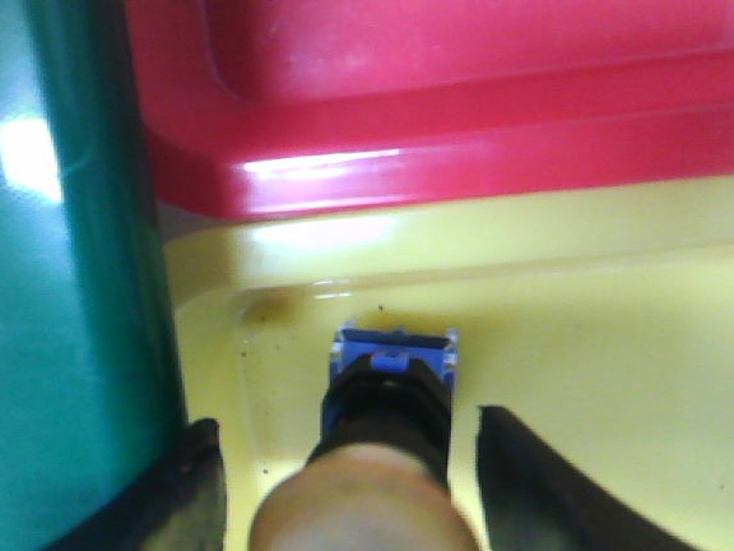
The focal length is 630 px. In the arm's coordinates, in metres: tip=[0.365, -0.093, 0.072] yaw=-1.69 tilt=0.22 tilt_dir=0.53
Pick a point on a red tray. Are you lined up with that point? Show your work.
Red tray: pixel (450, 115)
Going straight down, the gripper lands at: (360, 463)
Offset right in the picture ≈ 0.016 m
Offset up in the picture ≈ 0.064 m
Picture right, in the arm's axes = (cos(yaw), sin(yaw)) = (cos(-1.69), sin(-1.69)) = (-0.119, -0.993)
Picture up, in the arm's axes = (-sin(yaw), cos(yaw)) = (0.993, -0.119)
Move = offset right × picture right + offset up × picture up = 0.016 × (-0.119, -0.993) + 0.064 × (0.993, -0.119) = (0.062, -0.024) m
Goal = tip + move = (0.365, -0.093) + (0.062, -0.024) = (0.427, -0.117) m
Distance to move = √(0.062² + (-0.024)²) = 0.066 m
Lined up (within 0.02 m)? 0.066 ≥ 0.02, so no
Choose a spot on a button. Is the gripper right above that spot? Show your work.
Button: pixel (380, 510)
Going straight down, the gripper lands at: (360, 463)
Offset right in the picture ≈ 0.005 m
Offset up in the picture ≈ 0.002 m
Picture right, in the arm's axes = (cos(yaw), sin(yaw)) = (cos(-1.69), sin(-1.69)) = (-0.119, -0.993)
Picture up, in the arm's axes = (-sin(yaw), cos(yaw)) = (0.993, -0.119)
Move = offset right × picture right + offset up × picture up = 0.005 × (-0.119, -0.993) + 0.002 × (0.993, -0.119) = (0.001, -0.005) m
Goal = tip + move = (0.365, -0.093) + (0.001, -0.005) = (0.366, -0.098) m
Distance to move = √(0.001² + (-0.005)²) = 0.005 m
Lined up (within 0.02 m)? 0.005 < 0.02, so yes
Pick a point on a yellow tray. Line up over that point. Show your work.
Yellow tray: pixel (603, 346)
Going straight down, the gripper lands at: (360, 463)
Offset right in the picture ≈ 0.057 m
Offset up in the picture ≈ 0.006 m
Picture right, in the arm's axes = (cos(yaw), sin(yaw)) = (cos(-1.69), sin(-1.69)) = (-0.119, -0.993)
Picture up, in the arm's axes = (-sin(yaw), cos(yaw)) = (0.993, -0.119)
Move = offset right × picture right + offset up × picture up = 0.057 × (-0.119, -0.993) + 0.006 × (0.993, -0.119) = (-0.001, -0.057) m
Goal = tip + move = (0.365, -0.093) + (-0.001, -0.057) = (0.364, -0.150) m
Distance to move = √((-0.001)² + (-0.057)²) = 0.057 m
Lined up before moving (within 0.02 m)? 0.057 ≥ 0.02, so no
